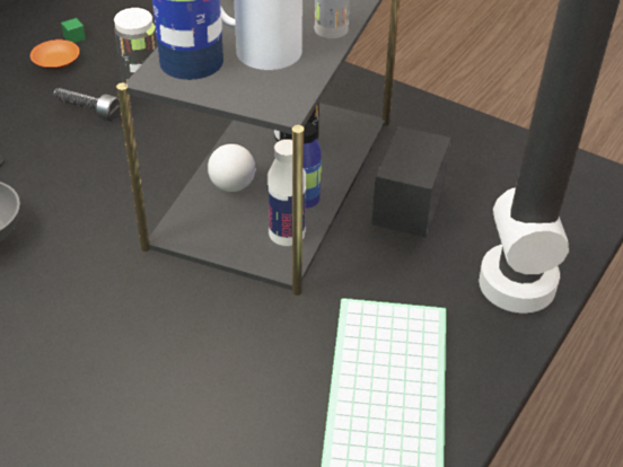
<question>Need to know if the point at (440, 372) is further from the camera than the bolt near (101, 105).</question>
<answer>No.</answer>
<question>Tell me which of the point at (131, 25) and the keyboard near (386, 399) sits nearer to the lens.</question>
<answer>The keyboard near (386, 399).</answer>
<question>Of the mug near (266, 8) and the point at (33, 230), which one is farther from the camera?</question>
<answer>The point at (33, 230).</answer>
